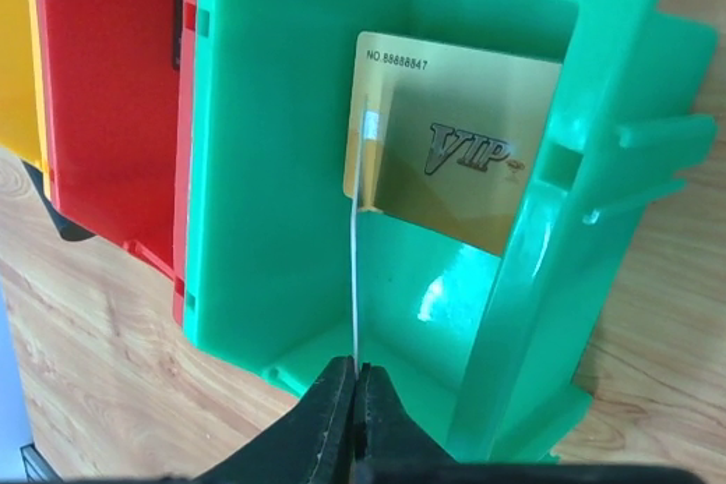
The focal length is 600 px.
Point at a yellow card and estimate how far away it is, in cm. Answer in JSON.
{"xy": [451, 119], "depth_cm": 17.2}
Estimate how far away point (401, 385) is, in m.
0.237
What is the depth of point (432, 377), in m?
0.242
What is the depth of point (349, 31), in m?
0.189
